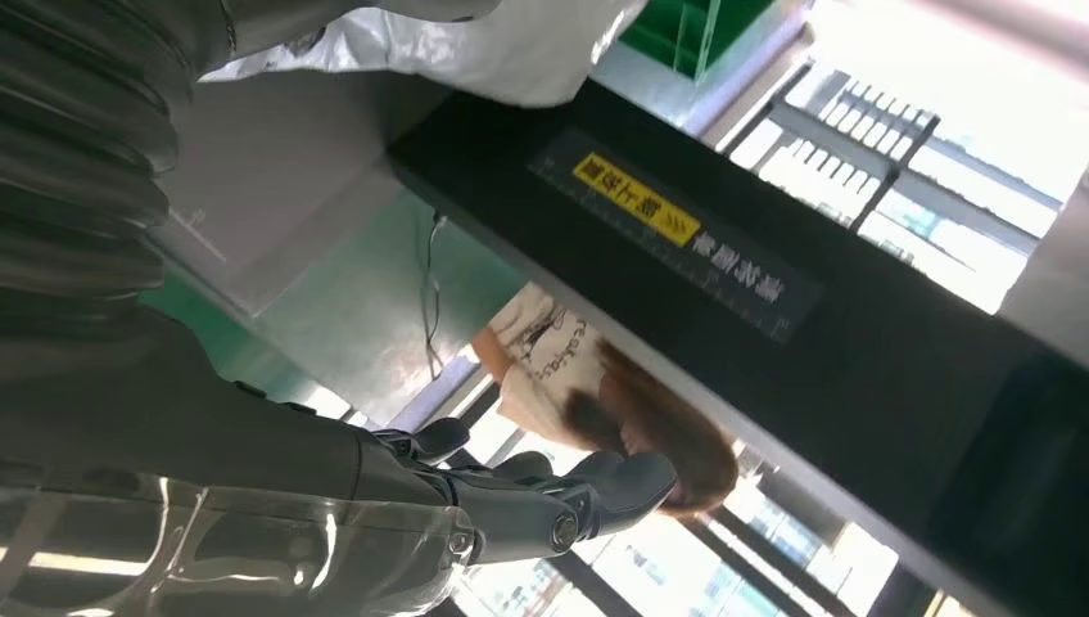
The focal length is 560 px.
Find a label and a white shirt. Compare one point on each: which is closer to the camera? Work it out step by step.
Label: pixel (742, 275), depth ≈ 30.3 cm
White shirt: pixel (550, 339), depth ≈ 115.7 cm
Comparison: 30.3 < 115.7
Answer: label
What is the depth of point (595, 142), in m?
0.35
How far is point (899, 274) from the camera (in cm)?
29.4
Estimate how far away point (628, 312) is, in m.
0.30
